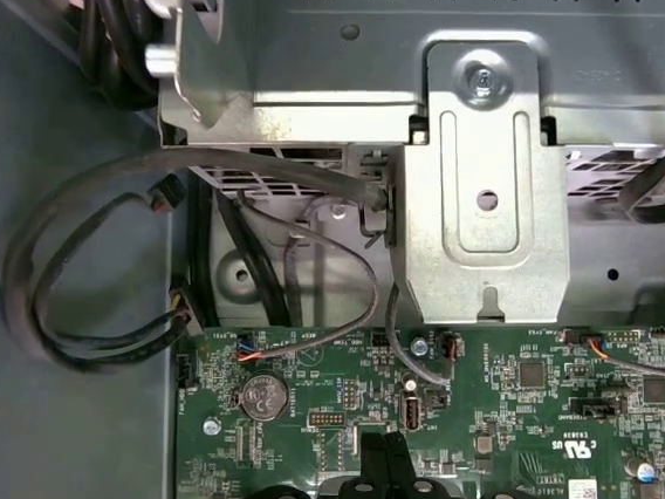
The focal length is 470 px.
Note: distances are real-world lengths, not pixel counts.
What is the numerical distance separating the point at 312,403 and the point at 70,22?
0.549ft

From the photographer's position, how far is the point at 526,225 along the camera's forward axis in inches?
5.20

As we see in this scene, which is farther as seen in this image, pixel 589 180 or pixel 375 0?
pixel 589 180

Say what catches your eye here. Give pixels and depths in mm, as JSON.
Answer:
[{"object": "board", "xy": [535, 411], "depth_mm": 208}]

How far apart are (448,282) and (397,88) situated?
0.059 m

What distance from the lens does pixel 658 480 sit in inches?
8.02

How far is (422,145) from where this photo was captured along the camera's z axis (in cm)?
13.6

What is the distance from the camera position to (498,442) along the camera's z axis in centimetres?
20.7

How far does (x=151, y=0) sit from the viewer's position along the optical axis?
0.252 feet

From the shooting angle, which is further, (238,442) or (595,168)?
(238,442)

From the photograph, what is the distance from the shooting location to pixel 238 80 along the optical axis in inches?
4.65

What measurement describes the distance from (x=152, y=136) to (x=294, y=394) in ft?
0.414

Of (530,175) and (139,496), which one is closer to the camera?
(530,175)

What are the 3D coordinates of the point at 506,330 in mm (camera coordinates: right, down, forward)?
(80, 38, 211)

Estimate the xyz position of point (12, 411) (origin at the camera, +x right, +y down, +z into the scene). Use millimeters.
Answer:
(-76, 39, 111)

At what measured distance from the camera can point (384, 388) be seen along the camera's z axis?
0.688 ft

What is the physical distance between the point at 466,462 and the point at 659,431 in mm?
91

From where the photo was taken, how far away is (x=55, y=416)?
127 mm
